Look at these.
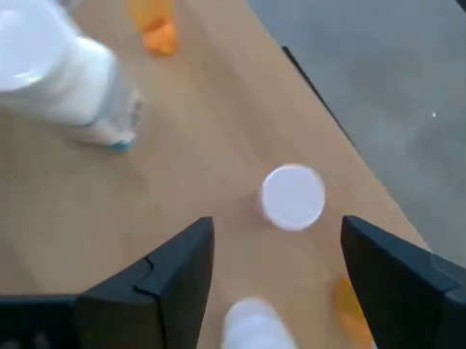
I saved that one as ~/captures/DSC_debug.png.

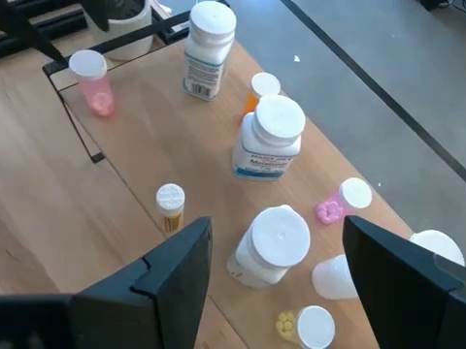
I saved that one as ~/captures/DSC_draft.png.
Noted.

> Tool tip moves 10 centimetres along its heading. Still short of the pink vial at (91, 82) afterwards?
yes
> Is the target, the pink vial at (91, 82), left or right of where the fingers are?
left
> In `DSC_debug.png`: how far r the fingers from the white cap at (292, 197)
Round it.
2 centimetres
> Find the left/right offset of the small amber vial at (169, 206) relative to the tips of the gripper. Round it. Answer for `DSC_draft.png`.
7 centimetres left
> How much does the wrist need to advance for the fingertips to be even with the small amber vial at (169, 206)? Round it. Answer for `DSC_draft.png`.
9 centimetres
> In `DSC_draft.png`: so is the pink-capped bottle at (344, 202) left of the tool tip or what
no
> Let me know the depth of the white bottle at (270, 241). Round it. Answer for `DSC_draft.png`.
20 centimetres
